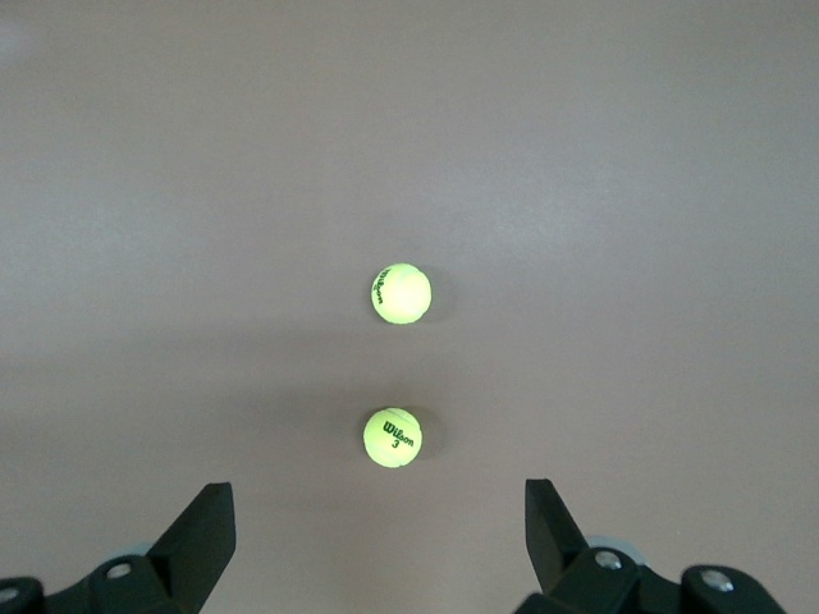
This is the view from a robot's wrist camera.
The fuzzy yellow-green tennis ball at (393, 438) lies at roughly 56.3 centimetres from the camera.
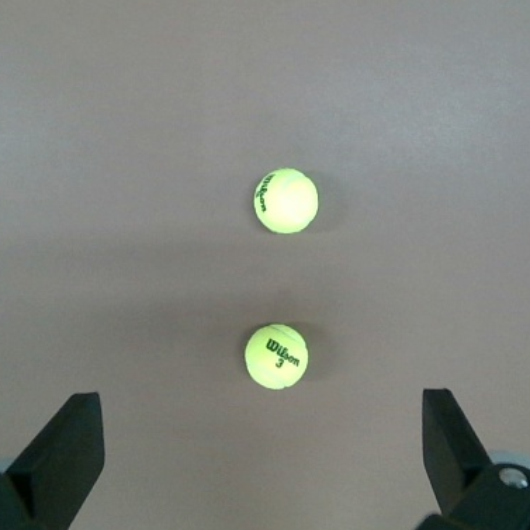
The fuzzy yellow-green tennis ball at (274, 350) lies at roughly 57.3 centimetres from the camera.
